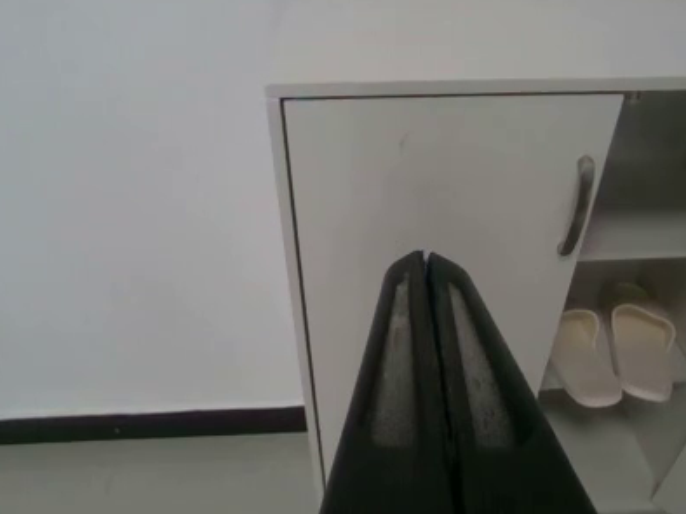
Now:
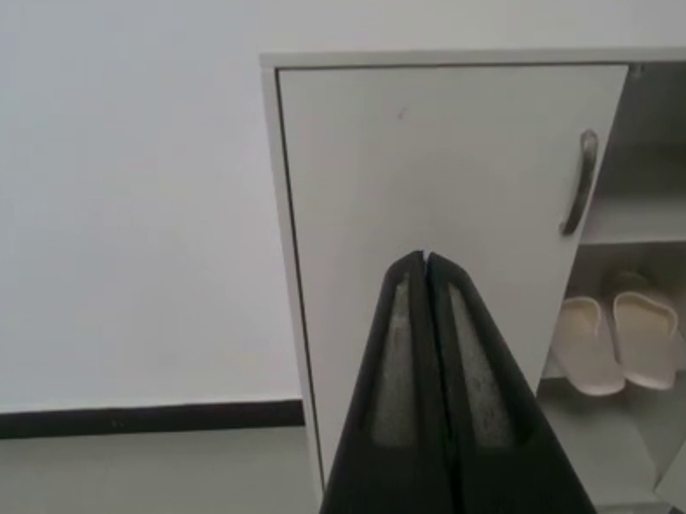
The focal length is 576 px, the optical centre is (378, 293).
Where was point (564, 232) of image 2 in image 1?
[562, 252]
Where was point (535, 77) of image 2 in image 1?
[533, 105]
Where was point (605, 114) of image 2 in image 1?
[601, 139]
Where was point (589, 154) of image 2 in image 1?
[586, 177]
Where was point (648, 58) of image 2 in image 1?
[643, 88]
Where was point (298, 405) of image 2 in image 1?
[300, 411]
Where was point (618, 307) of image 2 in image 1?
[617, 319]
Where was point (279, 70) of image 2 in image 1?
[284, 100]
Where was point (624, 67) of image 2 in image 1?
[620, 95]
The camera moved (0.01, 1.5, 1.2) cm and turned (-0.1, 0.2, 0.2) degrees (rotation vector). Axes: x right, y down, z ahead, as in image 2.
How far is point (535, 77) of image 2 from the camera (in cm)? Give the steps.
In image 1: (533, 105)
Lens distortion: small
Without the rotation = (533, 105) rotated by (0.1, -0.2, -0.2) degrees = (530, 104)
Disparity in y = 104 - 77 = 27 px
Pixels from centre = 104 - 293 = -189 px
Depth = (focal length × move down - pixels from centre × move ahead) / disparity = (576 × 1.5 - (-189) × 1.2) / 27 = (864 - (-226.8)) / 27 = 1090.8 / 27 = 40.4 cm
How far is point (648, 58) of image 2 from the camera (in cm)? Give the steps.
In image 1: (643, 88)
Lens distortion: small
Without the rotation = (643, 88) rotated by (0.1, -0.2, -0.2) degrees = (640, 86)
Disparity in y = 86 - 58 = 28 px
Pixels from centre = 86 - 293 = -207 px
Depth = (focal length × move down - pixels from centre × move ahead) / disparity = (576 × 1.5 - (-207) × 1.2) / 28 = (864 - (-248.4)) / 28 = 1112.4 / 28 = 39.7 cm
